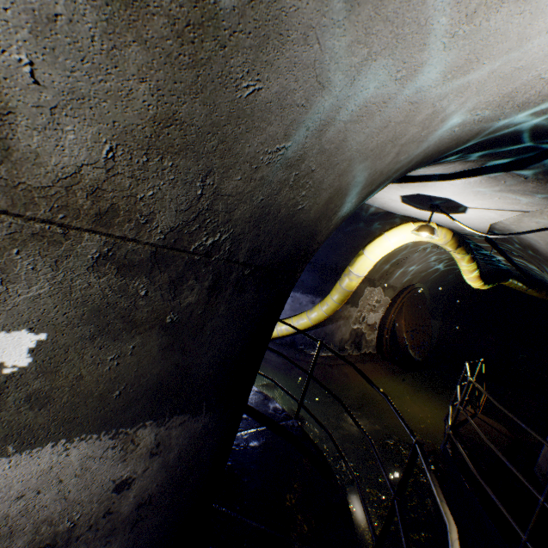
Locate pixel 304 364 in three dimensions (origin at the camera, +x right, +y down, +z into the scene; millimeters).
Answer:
(847, 2525, 7706)

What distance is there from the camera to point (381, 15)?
2.76 feet

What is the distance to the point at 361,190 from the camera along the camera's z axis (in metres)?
1.66

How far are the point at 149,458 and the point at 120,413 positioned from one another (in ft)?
1.28

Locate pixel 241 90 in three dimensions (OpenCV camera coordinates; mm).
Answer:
(-103, -577, 866)

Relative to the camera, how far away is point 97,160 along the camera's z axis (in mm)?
817

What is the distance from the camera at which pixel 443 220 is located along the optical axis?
5.21 meters

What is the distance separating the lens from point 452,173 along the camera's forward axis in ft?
11.0

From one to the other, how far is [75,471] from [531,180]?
4197 millimetres

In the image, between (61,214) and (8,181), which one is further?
(61,214)

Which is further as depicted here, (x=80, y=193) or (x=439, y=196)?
(x=439, y=196)

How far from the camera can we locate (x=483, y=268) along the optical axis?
996cm

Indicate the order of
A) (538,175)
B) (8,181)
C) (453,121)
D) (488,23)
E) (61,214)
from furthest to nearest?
(538,175), (453,121), (488,23), (61,214), (8,181)

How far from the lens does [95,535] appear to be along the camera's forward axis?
1.38 metres

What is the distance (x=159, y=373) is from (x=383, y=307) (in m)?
9.13

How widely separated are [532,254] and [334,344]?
16.4ft

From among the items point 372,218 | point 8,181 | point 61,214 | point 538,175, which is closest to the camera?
point 8,181

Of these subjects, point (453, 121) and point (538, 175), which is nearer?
point (453, 121)

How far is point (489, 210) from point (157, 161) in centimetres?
465

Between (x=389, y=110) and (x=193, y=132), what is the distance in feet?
2.72

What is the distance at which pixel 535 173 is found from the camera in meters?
2.61

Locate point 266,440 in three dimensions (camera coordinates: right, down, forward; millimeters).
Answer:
(-96, 2099, 3487)

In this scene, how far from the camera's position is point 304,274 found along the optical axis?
25.0 ft
